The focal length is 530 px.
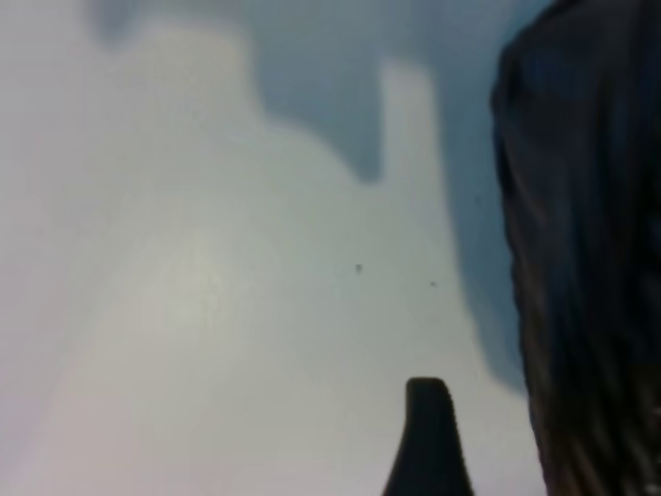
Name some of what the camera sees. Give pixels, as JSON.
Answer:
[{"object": "basket wall", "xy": [585, 258]}]

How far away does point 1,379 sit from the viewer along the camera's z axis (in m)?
0.19
